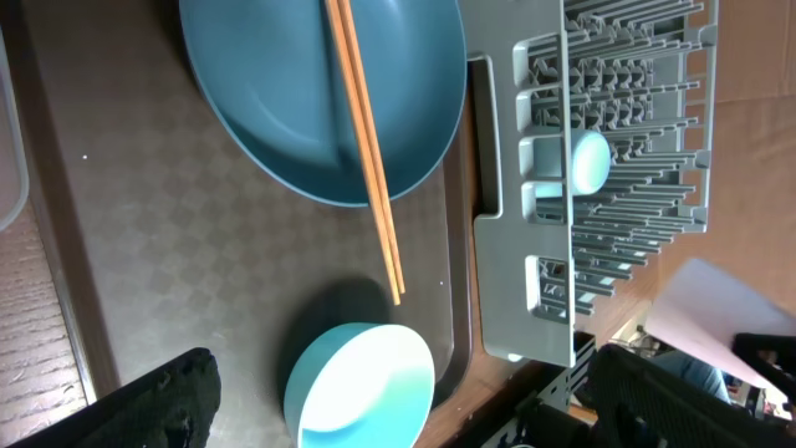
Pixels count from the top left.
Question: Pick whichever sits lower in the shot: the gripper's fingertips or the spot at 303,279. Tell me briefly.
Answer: In the shot, the gripper's fingertips appear lower than the spot at 303,279.

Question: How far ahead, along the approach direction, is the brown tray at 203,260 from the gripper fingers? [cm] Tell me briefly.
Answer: 14 centimeters.

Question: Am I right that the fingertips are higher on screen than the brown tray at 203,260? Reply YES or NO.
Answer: NO.

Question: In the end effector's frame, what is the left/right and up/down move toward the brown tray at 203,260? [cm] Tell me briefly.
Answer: It's 12 centimeters left and 5 centimeters down.

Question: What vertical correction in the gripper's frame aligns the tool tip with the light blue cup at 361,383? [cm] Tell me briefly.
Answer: Go 19 centimeters down.

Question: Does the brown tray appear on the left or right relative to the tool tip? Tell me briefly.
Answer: My answer: left.

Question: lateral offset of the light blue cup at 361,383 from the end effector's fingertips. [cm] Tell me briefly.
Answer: Looks like 3 centimeters left.

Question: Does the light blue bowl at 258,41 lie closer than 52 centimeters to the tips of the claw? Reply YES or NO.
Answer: YES.

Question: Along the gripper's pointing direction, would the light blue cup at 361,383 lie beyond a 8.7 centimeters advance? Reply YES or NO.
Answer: YES.

